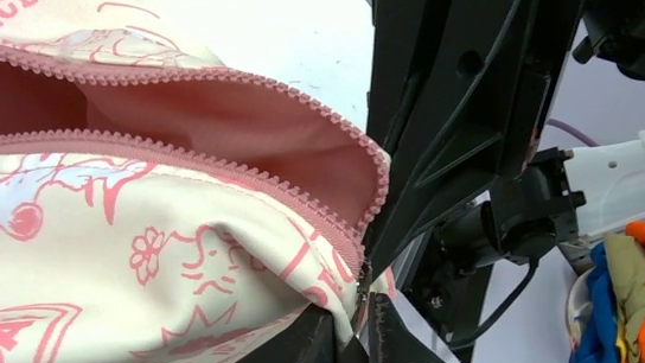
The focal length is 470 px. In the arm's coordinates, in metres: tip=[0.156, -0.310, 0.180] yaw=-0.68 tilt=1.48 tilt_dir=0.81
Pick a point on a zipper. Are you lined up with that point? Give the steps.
Zipper: at (114, 76)
Going straight down, the gripper lands at: (353, 302)
Gap right in the image ≈ -0.084 m
Gap up in the image ≈ 0.054 m
Image right, in the arm's axes = (cos(yaw), sin(yaw)) = (cos(-0.68), sin(-0.68)) = (0.778, -0.629)
Image up, in the arm's axes = (-sin(yaw), cos(yaw)) = (0.629, 0.778)
Move = gap right * image right + gap up * image up = -0.084 * (0.778, -0.629) + 0.054 * (0.629, 0.778) = (-0.031, 0.095) m
Target = tip + move = (0.156, -0.310) + (-0.031, 0.095) = (0.125, -0.215) m
Length of the move = sqrt((-0.031)^2 + 0.095^2) = 0.100 m
Lined up (within 0.02 m)? 0.100 >= 0.02, so no
